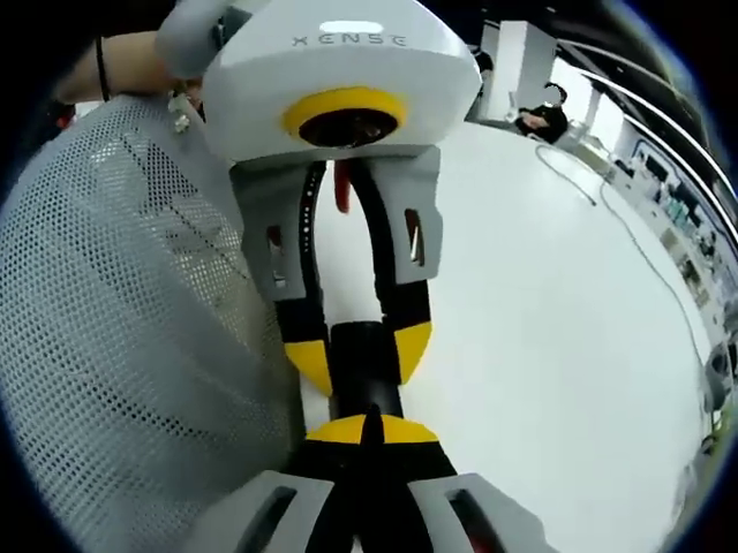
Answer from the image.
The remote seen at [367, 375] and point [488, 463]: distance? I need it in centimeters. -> About 10.7 centimeters
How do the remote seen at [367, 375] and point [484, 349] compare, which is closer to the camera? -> The remote seen at [367, 375]
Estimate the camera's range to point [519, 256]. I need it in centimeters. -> About 23.1 centimeters
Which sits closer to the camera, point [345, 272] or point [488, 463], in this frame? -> Point [488, 463]
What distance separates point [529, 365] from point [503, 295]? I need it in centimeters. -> About 7.0 centimeters
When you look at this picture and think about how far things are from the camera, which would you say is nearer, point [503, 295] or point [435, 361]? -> Point [435, 361]
